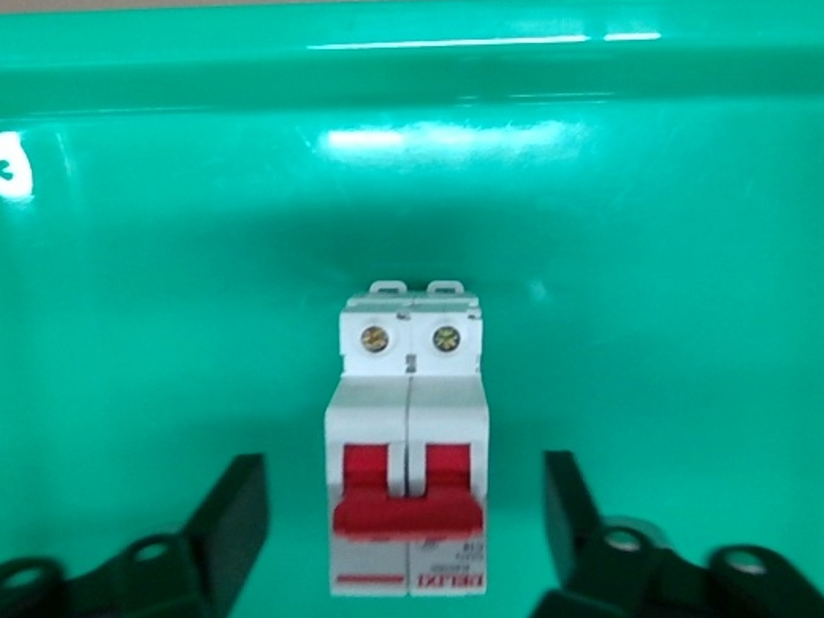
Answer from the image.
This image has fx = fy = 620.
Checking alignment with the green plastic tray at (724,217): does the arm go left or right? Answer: Should be right.
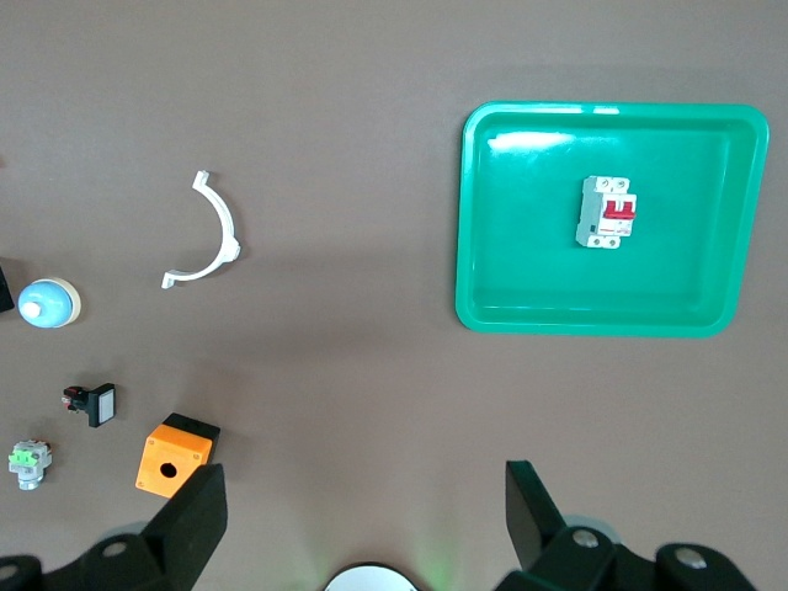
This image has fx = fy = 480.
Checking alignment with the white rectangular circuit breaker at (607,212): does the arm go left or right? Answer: Should be right.
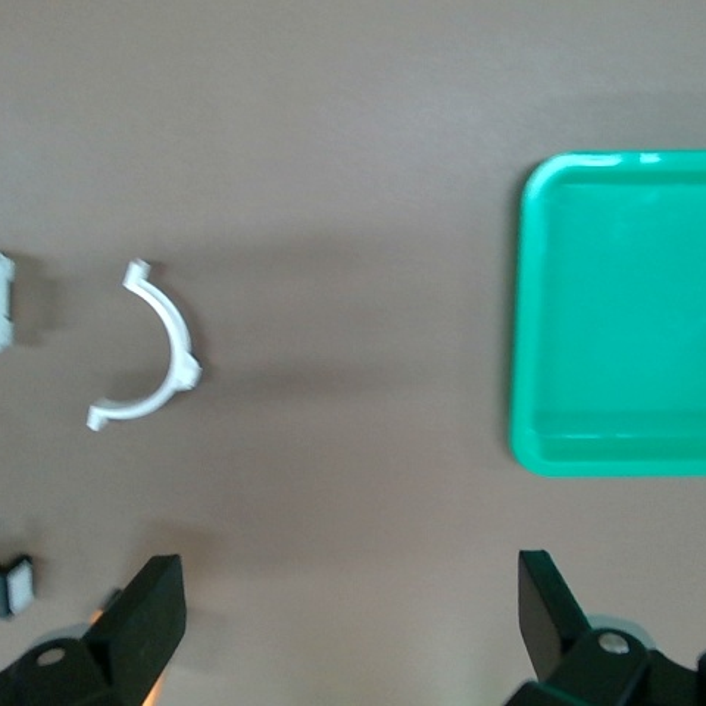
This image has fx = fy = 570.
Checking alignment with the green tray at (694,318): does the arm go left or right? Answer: Should be right.
